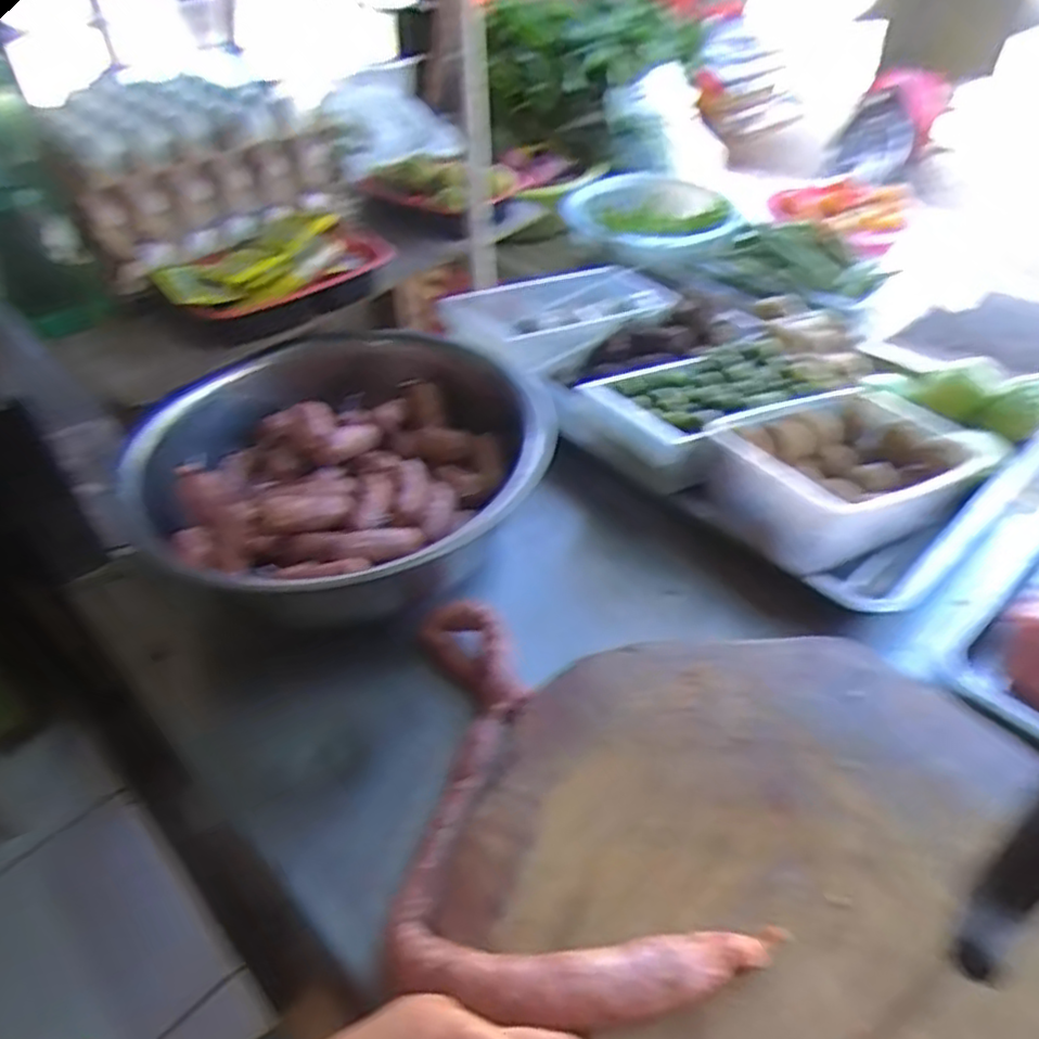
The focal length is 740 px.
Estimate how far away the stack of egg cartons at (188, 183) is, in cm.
86.2
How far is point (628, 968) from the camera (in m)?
0.465
